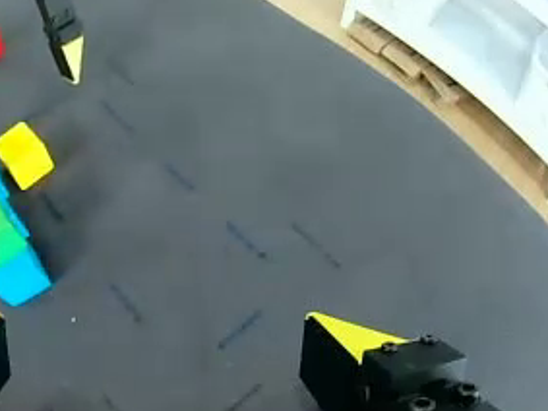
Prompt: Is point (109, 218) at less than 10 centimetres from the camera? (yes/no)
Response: No

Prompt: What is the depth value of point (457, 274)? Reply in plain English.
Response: Relative to the camera, point (457, 274) sits at a depth of 28.2 centimetres.

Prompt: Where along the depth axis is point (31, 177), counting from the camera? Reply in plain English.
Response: The distance from the camera to point (31, 177) is 25.2 centimetres.

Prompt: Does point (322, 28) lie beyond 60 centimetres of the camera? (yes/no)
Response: Yes

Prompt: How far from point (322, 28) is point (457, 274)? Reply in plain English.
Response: Taking depth into account, point (457, 274) and point (322, 28) are 152.6 centimetres apart.

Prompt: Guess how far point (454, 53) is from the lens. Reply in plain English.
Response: Looking through the camera, point (454, 53) is about 137.7 centimetres away.

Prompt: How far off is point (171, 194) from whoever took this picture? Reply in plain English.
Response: The photo places point (171, 194) at a depth of 27.3 centimetres.

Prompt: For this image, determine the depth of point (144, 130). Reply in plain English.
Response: Seen from the camera, point (144, 130) lies at a depth of 29.5 centimetres.

